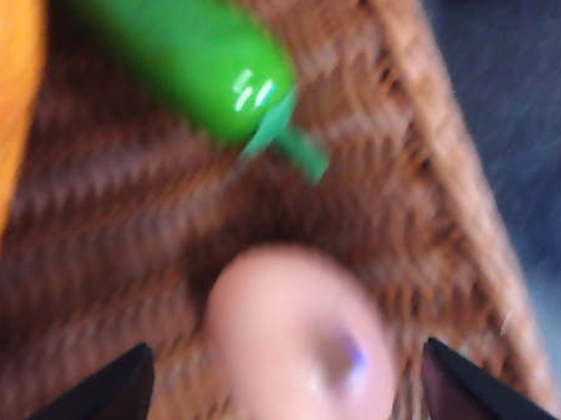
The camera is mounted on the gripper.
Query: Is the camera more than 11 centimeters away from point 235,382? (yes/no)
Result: yes
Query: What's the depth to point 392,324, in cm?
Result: 16.3
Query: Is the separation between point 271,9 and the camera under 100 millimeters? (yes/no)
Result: no
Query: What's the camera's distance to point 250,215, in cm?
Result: 17.9
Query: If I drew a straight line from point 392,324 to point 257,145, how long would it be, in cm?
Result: 6.6
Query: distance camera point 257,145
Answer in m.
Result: 0.148
